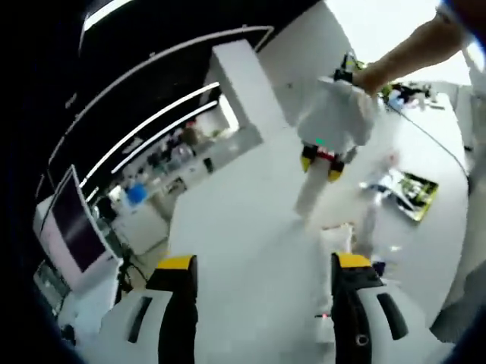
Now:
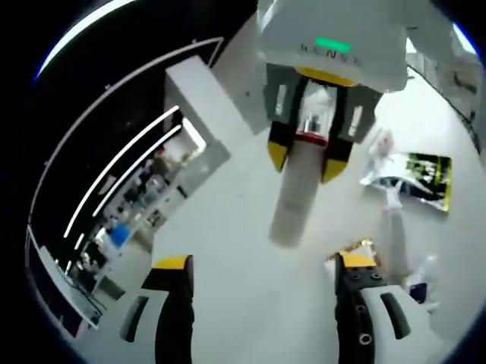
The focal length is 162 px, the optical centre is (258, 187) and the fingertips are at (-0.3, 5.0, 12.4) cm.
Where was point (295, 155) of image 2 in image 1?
[314, 164]
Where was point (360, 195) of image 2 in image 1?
[356, 193]
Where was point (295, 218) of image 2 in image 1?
[310, 201]
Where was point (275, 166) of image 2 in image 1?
[302, 169]
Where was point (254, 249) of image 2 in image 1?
[271, 217]
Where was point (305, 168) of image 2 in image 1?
[320, 172]
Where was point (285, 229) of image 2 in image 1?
[303, 207]
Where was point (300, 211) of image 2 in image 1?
[314, 197]
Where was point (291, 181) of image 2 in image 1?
[311, 179]
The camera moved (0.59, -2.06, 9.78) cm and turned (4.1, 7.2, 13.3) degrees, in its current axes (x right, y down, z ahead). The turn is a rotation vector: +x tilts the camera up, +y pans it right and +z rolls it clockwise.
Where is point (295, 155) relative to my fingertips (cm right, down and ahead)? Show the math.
Same point in image 1: (314, 164)
Lens distortion: too large to triangulate
Depth by eye ≈ 15.6 cm
Right of the camera ≈ 3.7 cm
Down from the camera ≈ -3.2 cm
Offset = (right, down, depth) - fingertips = (3.7, -3.2, 15.6) - (-0.3, 5.0, 12.4) = (4.0, -8.2, 3.2) cm
Between the fingers? no
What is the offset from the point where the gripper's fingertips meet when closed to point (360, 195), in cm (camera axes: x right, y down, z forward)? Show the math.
Same point in image 1: (356, 193)
Lens distortion: too large to triangulate
Depth by eye ≈ 22.2 cm
Right of the camera ≈ 16.4 cm
Down from the camera ≈ 1.3 cm
Offset = (right, down, depth) - fingertips = (16.4, 1.3, 22.2) - (-0.3, 5.0, 12.4) = (16.7, -3.7, 9.8) cm
Between the fingers? no
